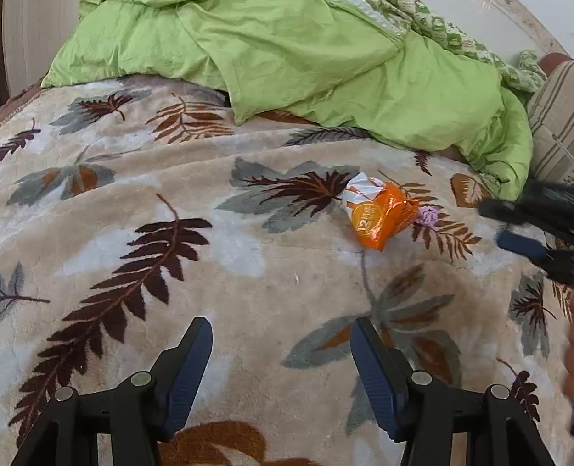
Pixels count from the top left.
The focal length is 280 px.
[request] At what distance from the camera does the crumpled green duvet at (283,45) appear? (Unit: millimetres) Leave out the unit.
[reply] 351
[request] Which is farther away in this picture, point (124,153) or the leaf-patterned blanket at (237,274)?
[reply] point (124,153)
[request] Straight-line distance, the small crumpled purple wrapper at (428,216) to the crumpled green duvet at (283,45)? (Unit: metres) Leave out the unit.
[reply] 0.315
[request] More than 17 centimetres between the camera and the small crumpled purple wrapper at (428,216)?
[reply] yes
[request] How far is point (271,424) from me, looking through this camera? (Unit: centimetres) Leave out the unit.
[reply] 13.8
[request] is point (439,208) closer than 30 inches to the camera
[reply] yes
